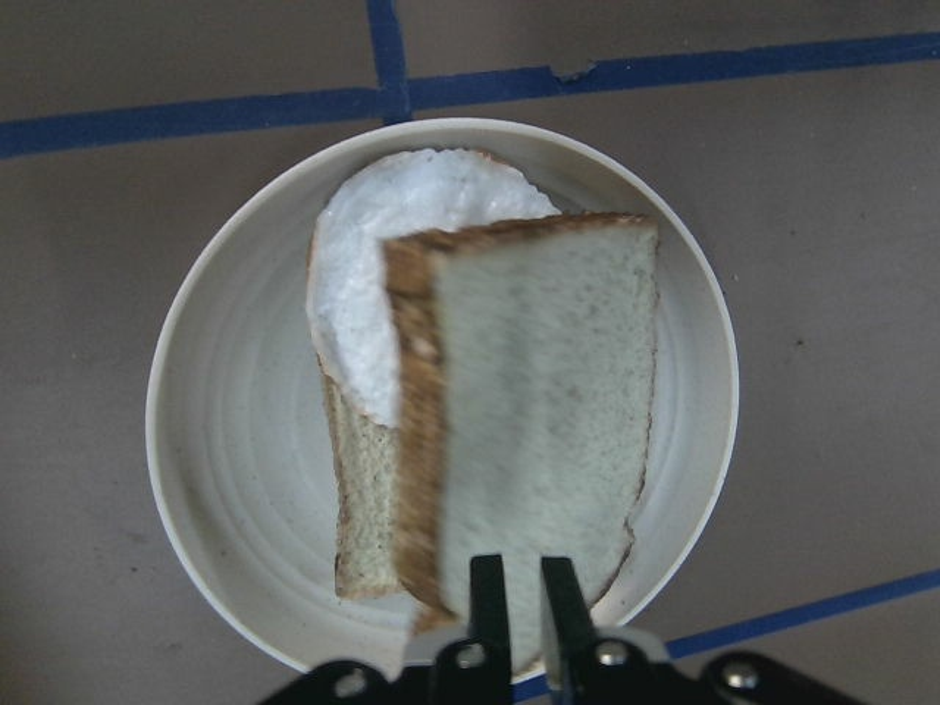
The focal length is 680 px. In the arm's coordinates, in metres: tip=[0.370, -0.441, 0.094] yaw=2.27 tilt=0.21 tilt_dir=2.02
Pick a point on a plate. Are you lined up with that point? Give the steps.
Plate: at (240, 456)
Going straight down, the gripper lands at: (485, 528)
Gap right in the picture ≈ -0.073 m
Gap up in the picture ≈ 0.014 m
Picture right, in the arm's axes = (cos(yaw), sin(yaw)) = (cos(2.27), sin(2.27)) = (-0.644, 0.765)
Picture up, in the arm's axes = (-sin(yaw), cos(yaw)) = (-0.765, -0.644)
Move = gap right × picture right + gap up × picture up = -0.073 × (-0.644, 0.765) + 0.014 × (-0.765, -0.644) = (0.036, -0.065) m
New position = tip + move = (0.370, -0.441) + (0.036, -0.065) = (0.406, -0.506) m
Length of the move = √(0.036² + (-0.065)²) = 0.074 m
Lined up (within 0.02 m)? 0.074 ≥ 0.02, so no
